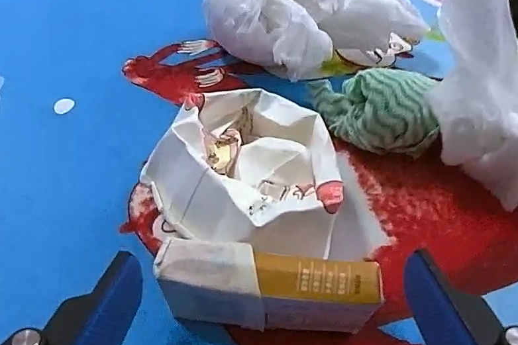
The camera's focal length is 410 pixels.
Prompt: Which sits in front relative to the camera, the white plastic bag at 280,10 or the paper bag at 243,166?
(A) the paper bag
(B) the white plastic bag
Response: (A)

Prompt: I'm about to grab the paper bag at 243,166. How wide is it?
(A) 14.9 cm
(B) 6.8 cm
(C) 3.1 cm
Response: (B)

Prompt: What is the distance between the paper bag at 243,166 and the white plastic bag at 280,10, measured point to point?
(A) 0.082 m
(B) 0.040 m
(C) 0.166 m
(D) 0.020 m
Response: (A)

